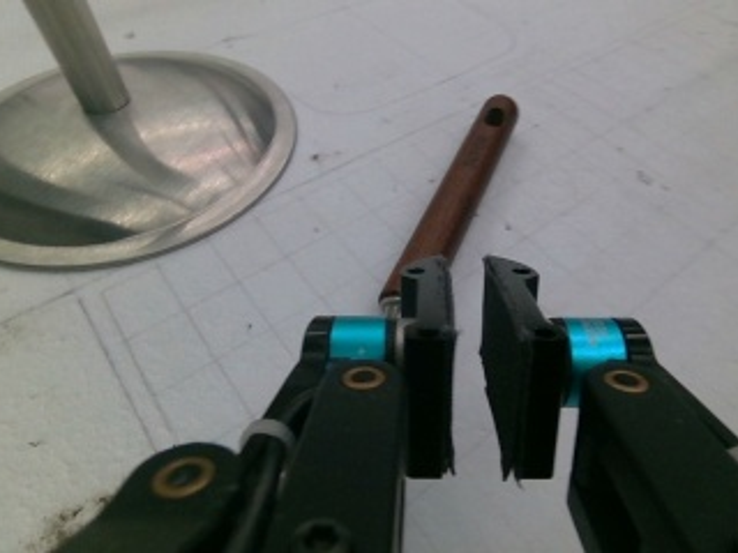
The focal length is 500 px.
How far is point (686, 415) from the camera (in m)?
0.06
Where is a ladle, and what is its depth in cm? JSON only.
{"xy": [457, 190], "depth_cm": 18.9}
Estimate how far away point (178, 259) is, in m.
0.18
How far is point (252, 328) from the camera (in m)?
0.16
